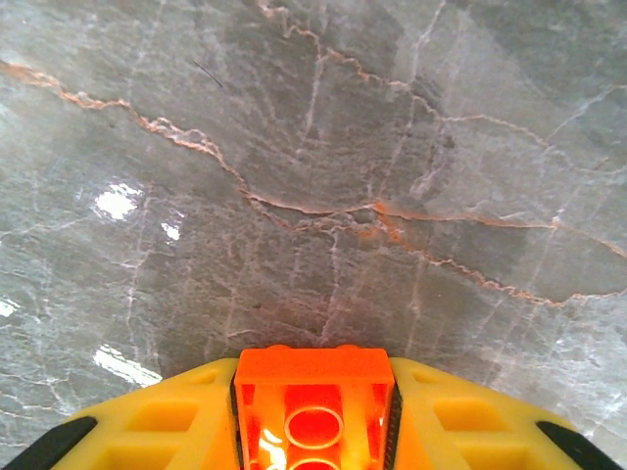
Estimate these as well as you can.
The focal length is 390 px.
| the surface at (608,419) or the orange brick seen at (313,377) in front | The orange brick seen at (313,377). |
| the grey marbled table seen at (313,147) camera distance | 7.2 centimetres. |
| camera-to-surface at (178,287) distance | 8.3 centimetres. |
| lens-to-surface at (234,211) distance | 7.7 centimetres. |
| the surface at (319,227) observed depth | 7.8 centimetres. |
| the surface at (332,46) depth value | 6.5 centimetres. |
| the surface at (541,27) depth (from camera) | 6.5 centimetres. |
